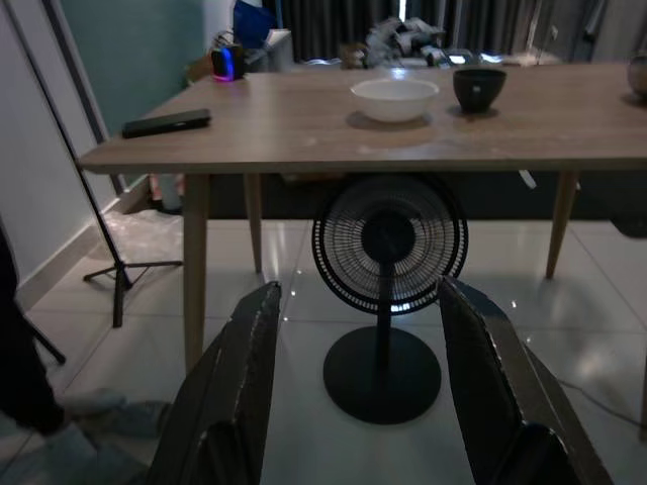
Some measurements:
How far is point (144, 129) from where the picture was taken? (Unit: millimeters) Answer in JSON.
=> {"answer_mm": 731}
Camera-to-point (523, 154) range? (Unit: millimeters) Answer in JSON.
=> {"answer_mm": 581}
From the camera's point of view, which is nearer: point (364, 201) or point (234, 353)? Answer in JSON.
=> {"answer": "point (234, 353)"}
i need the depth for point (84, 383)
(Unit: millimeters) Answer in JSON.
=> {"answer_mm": 1128}
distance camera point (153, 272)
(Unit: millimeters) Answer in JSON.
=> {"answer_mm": 1544}
